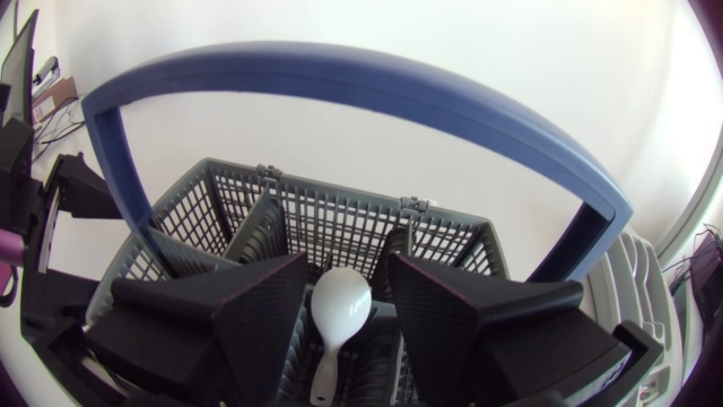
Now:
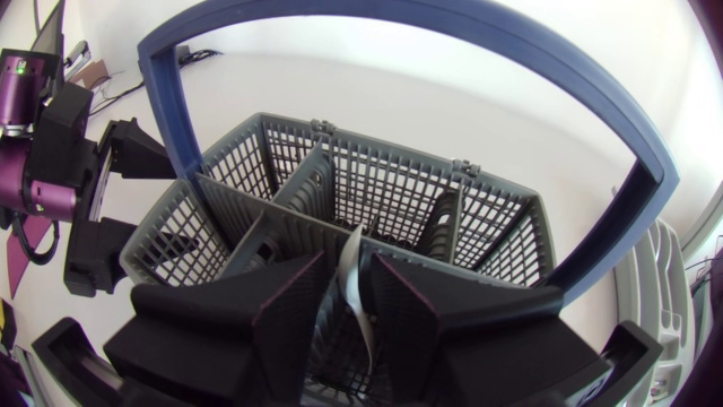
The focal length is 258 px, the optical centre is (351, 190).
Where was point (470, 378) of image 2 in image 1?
on the gripper
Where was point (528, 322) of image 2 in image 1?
on the gripper
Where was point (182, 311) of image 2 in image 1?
on the gripper
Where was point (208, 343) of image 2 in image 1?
on the gripper
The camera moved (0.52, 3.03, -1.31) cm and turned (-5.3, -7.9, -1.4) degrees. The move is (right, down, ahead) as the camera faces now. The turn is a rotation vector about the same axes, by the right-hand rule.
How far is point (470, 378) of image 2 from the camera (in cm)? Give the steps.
Match in image 1: it moves with the camera, so can't triangulate
Estimated depth ~ 3.2 cm
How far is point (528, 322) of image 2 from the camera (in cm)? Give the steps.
Match in image 1: it moves with the camera, so can't triangulate
Estimated depth ~ 3.9 cm
